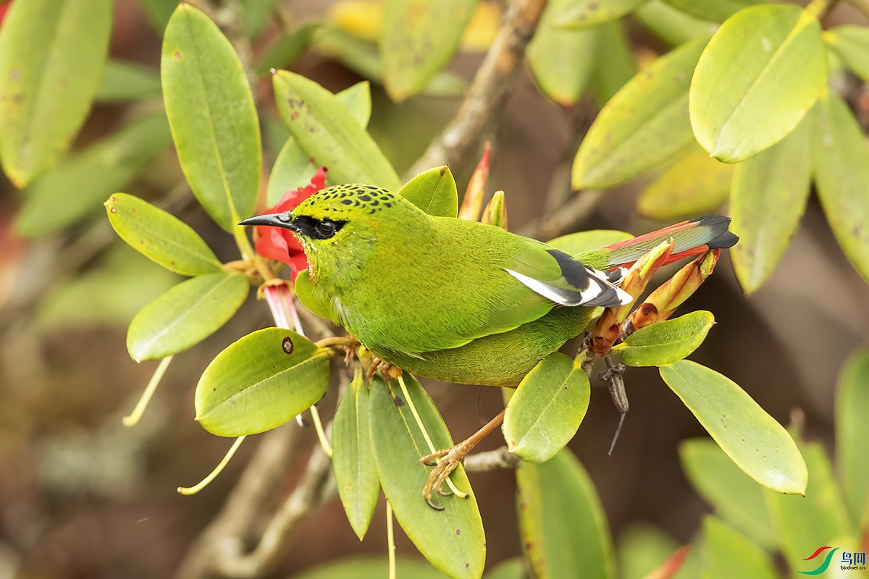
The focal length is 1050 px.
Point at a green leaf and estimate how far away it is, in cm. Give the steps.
Position in the image: (210, 116)
Opposite edges: (184, 3), (236, 222)
Apparent size = sqrt((236 - 184)**2 + (222 - 3)**2) = 225 px
Actual size ~ 5.7 cm
Depth = focal length * actual size / apparent size = 1050 * 5.7 / 225 = 26.6 cm
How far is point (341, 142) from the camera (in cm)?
27.1
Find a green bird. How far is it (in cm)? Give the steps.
Position in the image: (457, 281)
Opposite edges: (242, 222), (728, 247)
Apparent size = sqrt((728 - 242)**2 + (247 - 222)**2) = 487 px
Actual size ~ 11.0 cm
Depth = focal length * actual size / apparent size = 1050 * 11.0 / 487 = 23.7 cm
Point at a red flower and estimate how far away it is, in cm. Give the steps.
Position in the image: (285, 237)
Opposite edges: (274, 260), (321, 166)
Apparent size = sqrt((321 - 274)**2 + (260 - 166)**2) = 105 px
Actual size ~ 2.5 cm
Depth = focal length * actual size / apparent size = 1050 * 2.5 / 105 = 25.0 cm
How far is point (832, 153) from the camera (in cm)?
31.2
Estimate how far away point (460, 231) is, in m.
0.242
